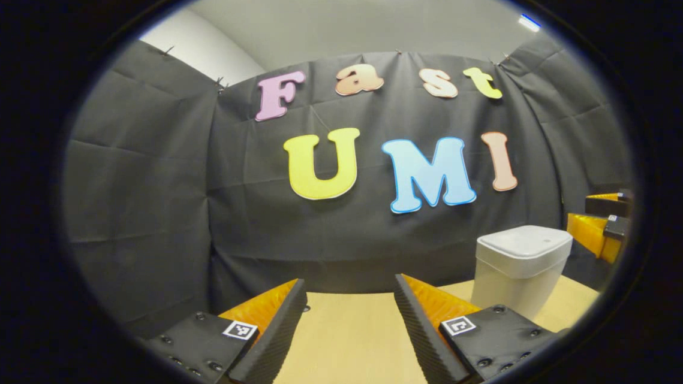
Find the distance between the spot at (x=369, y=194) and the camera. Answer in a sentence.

I'd estimate 74.6 centimetres.

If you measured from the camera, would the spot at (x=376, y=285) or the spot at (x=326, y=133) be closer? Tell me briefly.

Should be the spot at (x=376, y=285).

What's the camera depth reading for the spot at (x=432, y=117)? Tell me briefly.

Maybe 73.1 centimetres.

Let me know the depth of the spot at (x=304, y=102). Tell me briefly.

Estimated at 85.9 centimetres.

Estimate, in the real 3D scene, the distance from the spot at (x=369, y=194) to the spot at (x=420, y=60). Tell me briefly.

roughly 95.7 centimetres

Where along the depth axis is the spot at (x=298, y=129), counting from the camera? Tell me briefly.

Looks like 83.6 centimetres.

